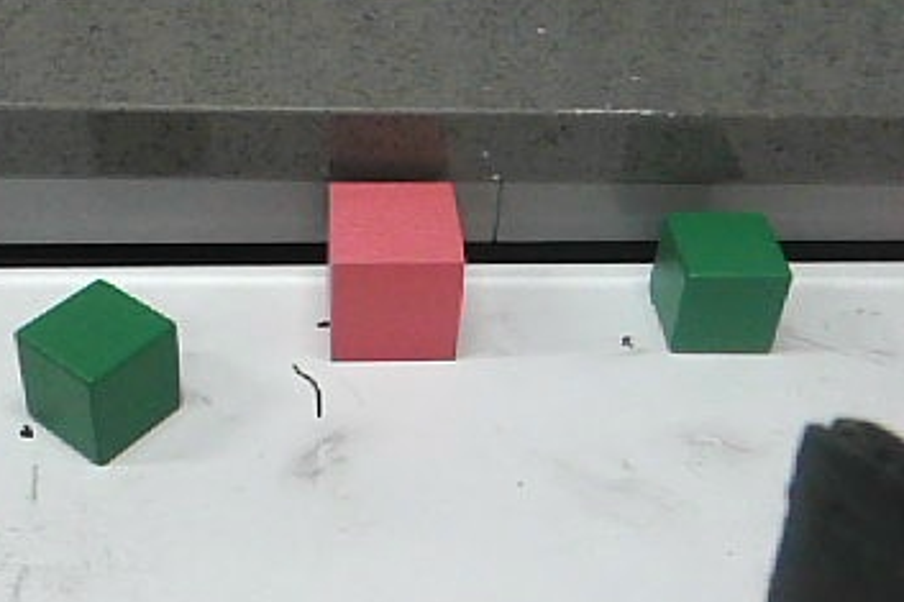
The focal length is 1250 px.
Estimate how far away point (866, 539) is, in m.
0.089
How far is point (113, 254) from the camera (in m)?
0.636
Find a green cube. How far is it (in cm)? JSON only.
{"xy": [103, 354], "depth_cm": 51.0}
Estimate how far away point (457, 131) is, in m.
0.592
